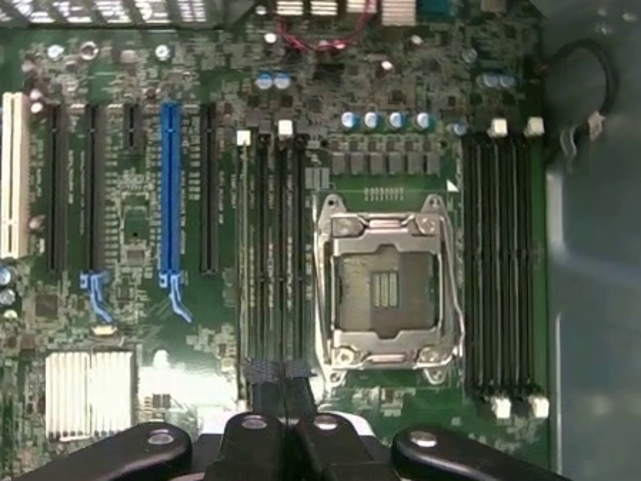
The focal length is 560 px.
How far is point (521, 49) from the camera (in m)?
0.318
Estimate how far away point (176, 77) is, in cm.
31.0
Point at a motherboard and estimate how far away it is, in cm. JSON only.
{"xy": [202, 211], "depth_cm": 29.9}
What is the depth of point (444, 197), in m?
0.312
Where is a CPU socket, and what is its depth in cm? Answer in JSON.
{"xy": [389, 309], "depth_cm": 30.5}
